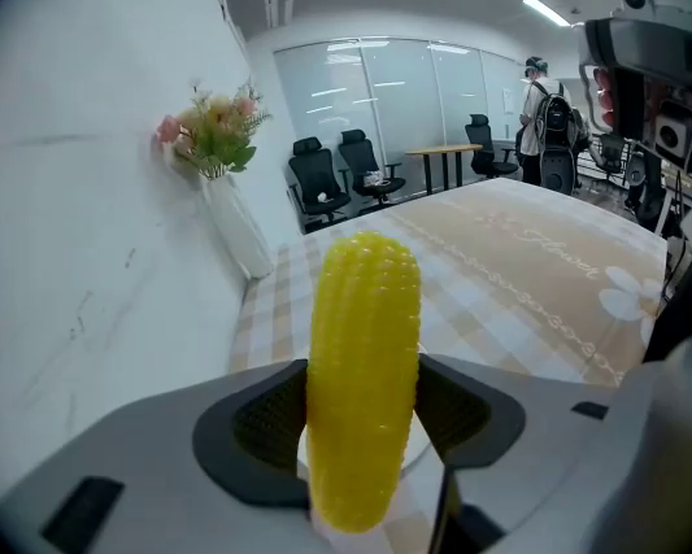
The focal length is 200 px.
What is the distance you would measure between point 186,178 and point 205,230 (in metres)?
0.10

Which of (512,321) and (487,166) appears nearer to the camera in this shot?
(512,321)

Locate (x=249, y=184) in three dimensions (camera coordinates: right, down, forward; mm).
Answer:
(-360, -341, 646)

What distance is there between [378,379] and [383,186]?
203.4 cm

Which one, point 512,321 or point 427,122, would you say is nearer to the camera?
point 512,321

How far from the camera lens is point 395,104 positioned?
187.0cm

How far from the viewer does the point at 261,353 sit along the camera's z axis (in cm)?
24.6

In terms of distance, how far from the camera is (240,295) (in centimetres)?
36.7

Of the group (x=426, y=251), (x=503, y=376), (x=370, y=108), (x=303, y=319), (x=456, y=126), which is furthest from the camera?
(x=456, y=126)

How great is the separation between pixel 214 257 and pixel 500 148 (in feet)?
9.15

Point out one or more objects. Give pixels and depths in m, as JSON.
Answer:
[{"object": "bumpy yellow corn cob", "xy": [365, 313], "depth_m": 0.091}]

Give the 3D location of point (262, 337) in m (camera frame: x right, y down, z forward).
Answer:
(-0.121, 0.090, 0.270)

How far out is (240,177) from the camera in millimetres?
559

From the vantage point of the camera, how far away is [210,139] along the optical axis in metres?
0.23

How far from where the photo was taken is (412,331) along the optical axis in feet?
0.31

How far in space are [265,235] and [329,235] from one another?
0.31 m

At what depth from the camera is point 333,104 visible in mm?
1768

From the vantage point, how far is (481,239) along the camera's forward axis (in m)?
0.31
